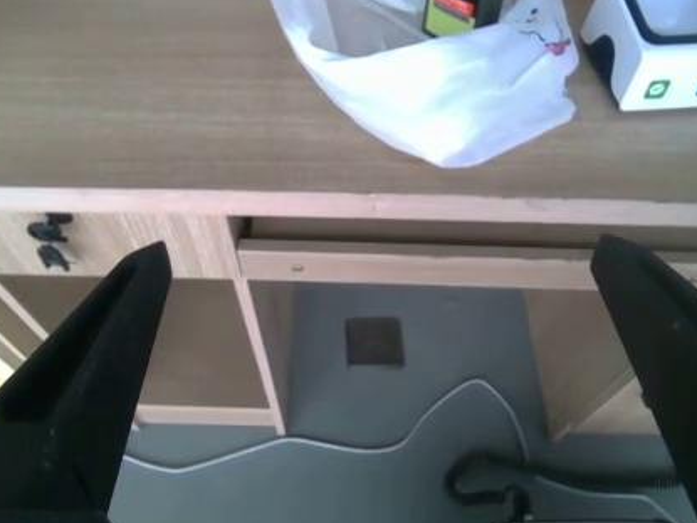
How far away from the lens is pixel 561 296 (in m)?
1.009

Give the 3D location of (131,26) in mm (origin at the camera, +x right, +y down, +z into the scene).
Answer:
(-213, -229, 541)

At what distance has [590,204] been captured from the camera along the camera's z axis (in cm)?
43.4

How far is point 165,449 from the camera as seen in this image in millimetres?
994

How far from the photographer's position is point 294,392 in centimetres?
106.4

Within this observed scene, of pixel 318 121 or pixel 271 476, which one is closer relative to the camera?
pixel 318 121

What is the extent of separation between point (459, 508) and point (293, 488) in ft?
0.957

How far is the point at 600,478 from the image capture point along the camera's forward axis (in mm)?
1006

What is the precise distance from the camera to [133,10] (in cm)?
55.6

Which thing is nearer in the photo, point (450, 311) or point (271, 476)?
point (271, 476)

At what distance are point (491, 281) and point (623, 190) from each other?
6.30 inches

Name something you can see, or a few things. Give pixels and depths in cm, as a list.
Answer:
- bag [445,78]: 38.3 cm
- scanner [664,36]: 45.8 cm

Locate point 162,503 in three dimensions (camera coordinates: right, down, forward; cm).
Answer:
(-32.6, 42.3, 93.7)

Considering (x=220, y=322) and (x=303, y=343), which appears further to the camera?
(x=303, y=343)

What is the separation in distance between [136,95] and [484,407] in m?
0.847

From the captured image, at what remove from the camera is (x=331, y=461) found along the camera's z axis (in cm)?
99.1

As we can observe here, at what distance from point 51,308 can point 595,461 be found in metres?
0.949

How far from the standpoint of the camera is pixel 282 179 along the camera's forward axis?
1.407 feet
